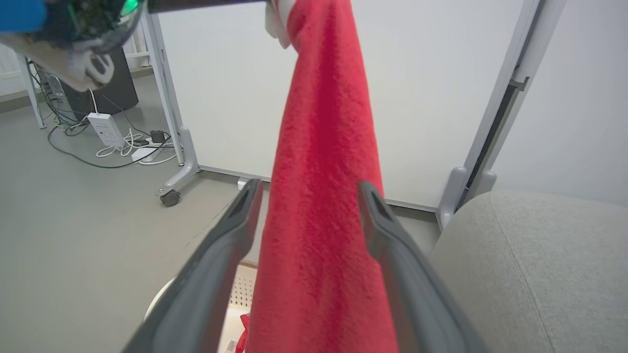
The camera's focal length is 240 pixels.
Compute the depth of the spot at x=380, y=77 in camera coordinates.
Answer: 628 mm
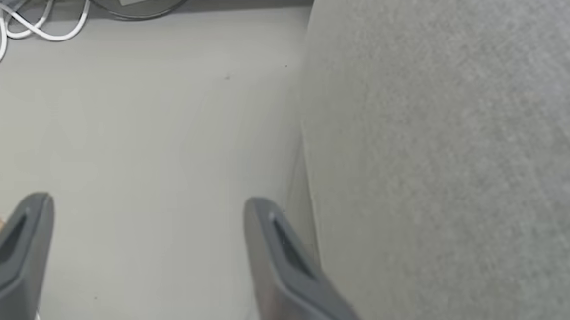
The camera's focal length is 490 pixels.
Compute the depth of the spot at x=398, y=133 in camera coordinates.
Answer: 225 mm
